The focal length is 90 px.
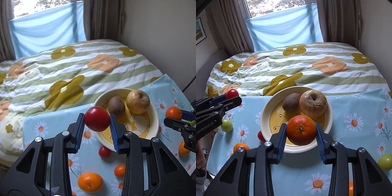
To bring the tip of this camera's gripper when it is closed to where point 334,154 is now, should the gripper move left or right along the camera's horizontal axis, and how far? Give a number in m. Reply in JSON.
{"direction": "right", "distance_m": 0.022}

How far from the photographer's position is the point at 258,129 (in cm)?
27.4

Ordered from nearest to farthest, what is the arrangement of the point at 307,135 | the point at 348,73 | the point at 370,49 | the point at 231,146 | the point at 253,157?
the point at 253,157, the point at 307,135, the point at 231,146, the point at 348,73, the point at 370,49

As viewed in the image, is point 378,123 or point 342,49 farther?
point 342,49

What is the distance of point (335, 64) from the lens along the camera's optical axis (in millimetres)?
664

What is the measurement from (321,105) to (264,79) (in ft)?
2.135

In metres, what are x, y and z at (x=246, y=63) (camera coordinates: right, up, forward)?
(-0.627, 0.454, 1.049)

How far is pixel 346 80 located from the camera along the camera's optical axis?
0.551 m

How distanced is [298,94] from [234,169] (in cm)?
25.1

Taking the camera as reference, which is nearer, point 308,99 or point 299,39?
point 308,99

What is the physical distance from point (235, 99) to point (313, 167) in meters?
0.227

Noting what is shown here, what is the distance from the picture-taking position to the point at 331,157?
2.30 inches

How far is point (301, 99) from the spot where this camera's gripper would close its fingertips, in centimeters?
10.8

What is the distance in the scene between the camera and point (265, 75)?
31.12 inches

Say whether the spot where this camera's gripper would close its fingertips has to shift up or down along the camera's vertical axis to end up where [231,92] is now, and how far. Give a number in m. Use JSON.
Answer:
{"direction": "up", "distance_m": 0.056}

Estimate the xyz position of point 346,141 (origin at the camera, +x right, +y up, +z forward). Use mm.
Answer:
(134, -112, 193)

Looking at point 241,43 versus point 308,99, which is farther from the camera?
point 241,43

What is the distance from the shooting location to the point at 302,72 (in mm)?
653

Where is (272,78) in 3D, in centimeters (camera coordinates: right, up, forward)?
(-17.2, 15.8, 73.2)

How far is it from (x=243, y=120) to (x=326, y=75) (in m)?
0.572

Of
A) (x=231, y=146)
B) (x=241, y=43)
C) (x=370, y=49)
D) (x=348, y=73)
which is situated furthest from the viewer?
(x=241, y=43)

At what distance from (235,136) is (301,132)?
0.304 meters

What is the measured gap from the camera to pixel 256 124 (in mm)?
285

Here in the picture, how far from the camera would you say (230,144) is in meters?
0.254

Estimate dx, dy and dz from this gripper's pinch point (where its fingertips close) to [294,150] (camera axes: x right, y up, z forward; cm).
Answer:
(-1.1, -7.3, 5.4)

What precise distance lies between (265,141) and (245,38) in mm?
1565

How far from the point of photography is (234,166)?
4.5cm
